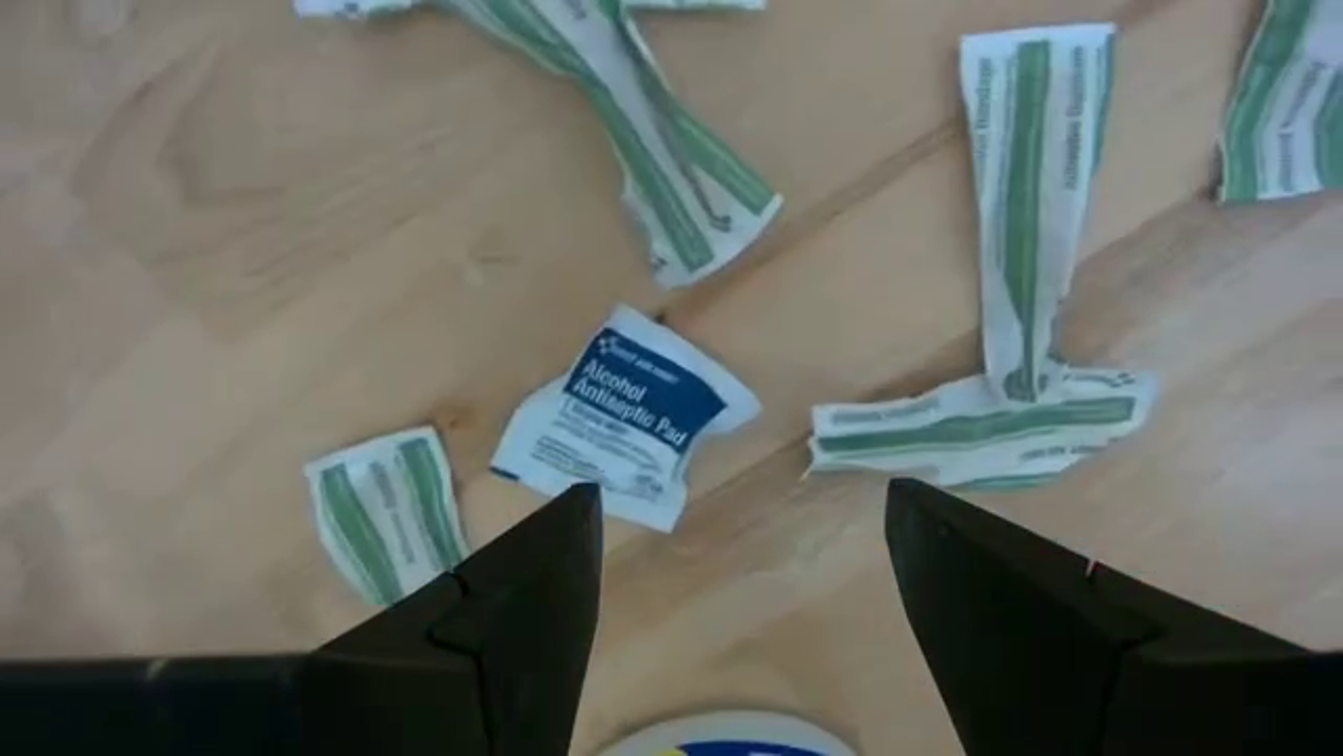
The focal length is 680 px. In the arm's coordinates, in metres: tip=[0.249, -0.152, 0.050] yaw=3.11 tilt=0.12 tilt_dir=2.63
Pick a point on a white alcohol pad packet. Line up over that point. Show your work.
White alcohol pad packet: at (626, 416)
Going straight down, the gripper lands at: (695, 374)
Offset right in the image ≈ -0.017 m
Offset up in the image ≈ -0.011 m
Image right, in the arm's axes = (cos(yaw), sin(yaw)) = (cos(3.11), sin(3.11)) = (-1.000, 0.032)
Image up, in the arm's axes = (-sin(yaw), cos(yaw)) = (-0.032, -1.000)
Move = offset right × image right + offset up × image up = -0.017 × (-1.000, 0.032) + (-0.011) × (-0.032, -1.000) = (0.017, 0.010) m
Goal = tip + move = (0.249, -0.152) + (0.017, 0.010) = (0.266, -0.142) m
Length of the move = √(0.017² + 0.010²) = 0.01972 m
Lined up to begin with (within 0.02 m)? 0.01972 < 0.02, so yes
